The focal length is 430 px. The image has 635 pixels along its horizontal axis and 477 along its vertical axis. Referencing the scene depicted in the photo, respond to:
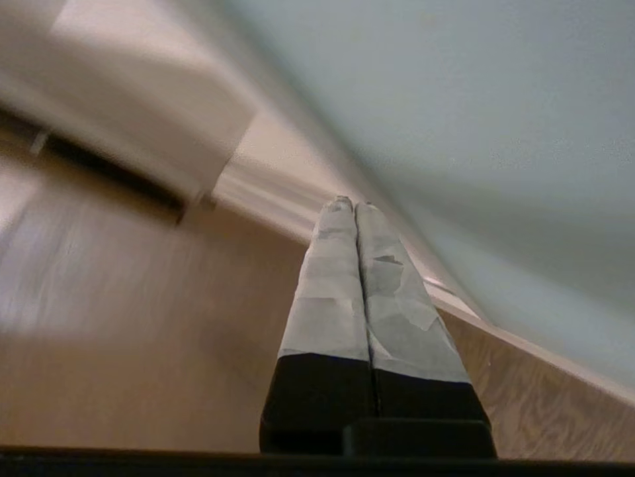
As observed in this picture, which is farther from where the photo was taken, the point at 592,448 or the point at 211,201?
the point at 211,201

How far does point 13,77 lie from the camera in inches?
25.98

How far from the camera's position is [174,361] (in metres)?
1.063

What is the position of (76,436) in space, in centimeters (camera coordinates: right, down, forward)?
(-66.6, 54.5, 114.8)

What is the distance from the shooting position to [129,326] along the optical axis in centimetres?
115.7

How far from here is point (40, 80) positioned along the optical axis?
68.6cm

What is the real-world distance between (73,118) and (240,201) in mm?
384

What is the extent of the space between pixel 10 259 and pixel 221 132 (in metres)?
1.062

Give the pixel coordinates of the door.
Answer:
[514, 99]

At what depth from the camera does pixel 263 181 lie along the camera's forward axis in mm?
990

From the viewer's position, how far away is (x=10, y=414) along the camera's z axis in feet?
4.240

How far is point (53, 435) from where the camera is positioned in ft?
3.893

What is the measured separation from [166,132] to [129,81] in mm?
130

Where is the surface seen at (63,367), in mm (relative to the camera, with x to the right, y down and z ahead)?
(-752, 382, 1236)

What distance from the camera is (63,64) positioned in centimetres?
69.6

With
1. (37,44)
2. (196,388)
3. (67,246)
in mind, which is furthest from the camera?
(67,246)

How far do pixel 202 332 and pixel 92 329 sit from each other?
0.409 metres

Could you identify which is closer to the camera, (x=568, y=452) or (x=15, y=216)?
(x=568, y=452)
